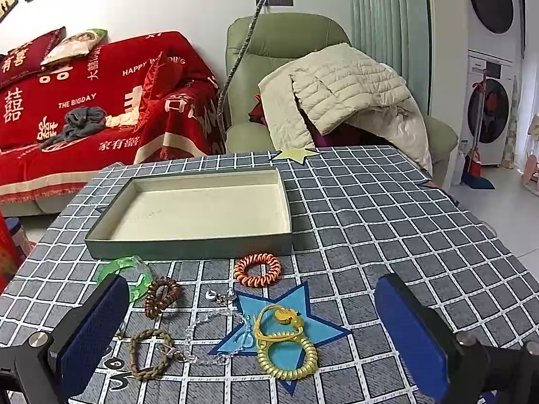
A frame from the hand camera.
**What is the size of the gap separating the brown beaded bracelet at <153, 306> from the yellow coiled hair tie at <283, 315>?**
9.6 cm

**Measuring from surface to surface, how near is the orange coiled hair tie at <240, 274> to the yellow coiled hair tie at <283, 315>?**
4.1 cm

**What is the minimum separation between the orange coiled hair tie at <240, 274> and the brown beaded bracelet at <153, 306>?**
6.5 cm

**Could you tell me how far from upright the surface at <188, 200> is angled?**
89 degrees

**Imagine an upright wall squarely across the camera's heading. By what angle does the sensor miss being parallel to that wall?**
30 degrees

